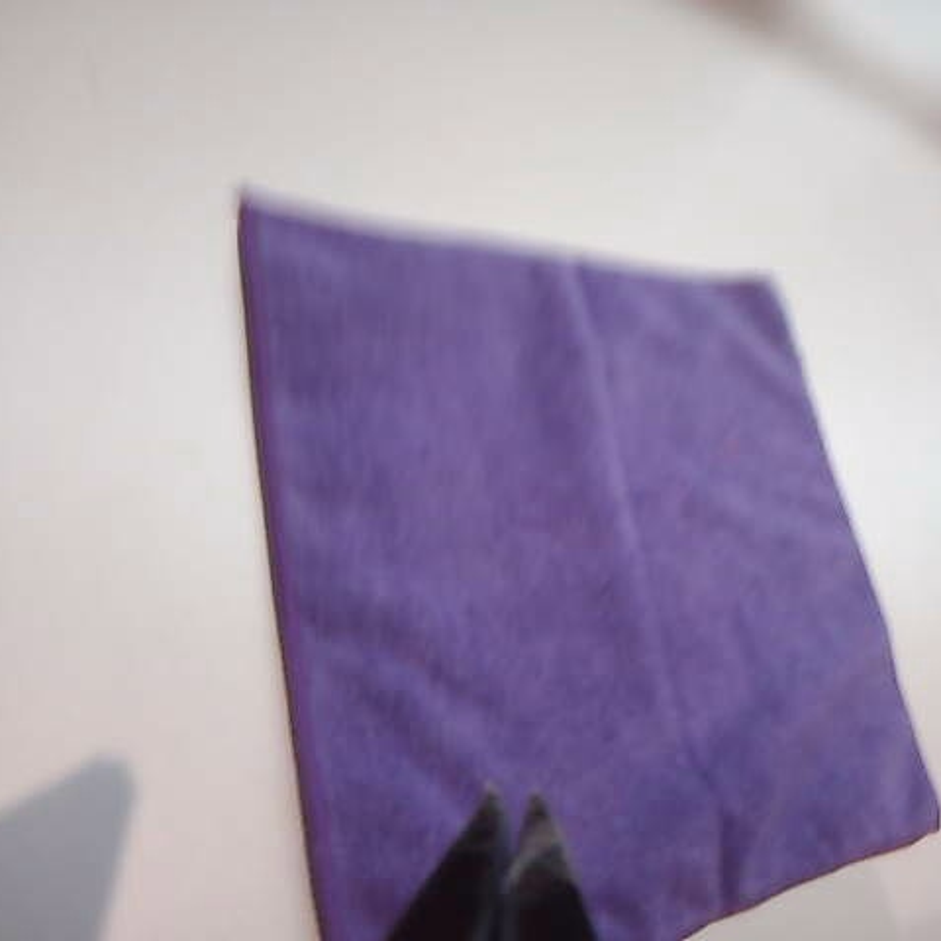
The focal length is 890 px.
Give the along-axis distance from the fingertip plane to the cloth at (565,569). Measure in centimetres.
21.8 centimeters.
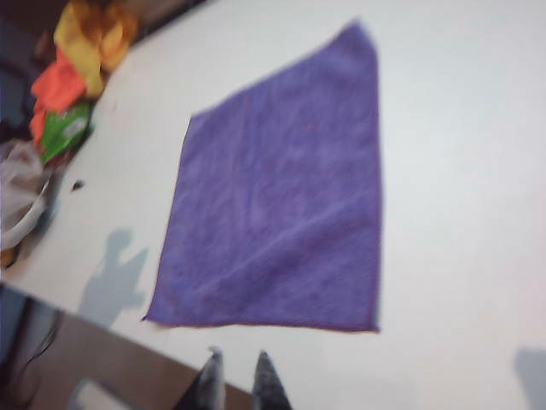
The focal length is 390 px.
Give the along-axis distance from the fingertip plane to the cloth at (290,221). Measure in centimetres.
23.5 centimeters.
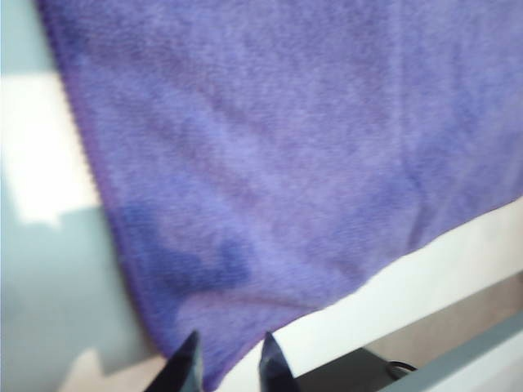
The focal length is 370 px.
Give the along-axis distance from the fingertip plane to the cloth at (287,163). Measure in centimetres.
8.2 centimeters.
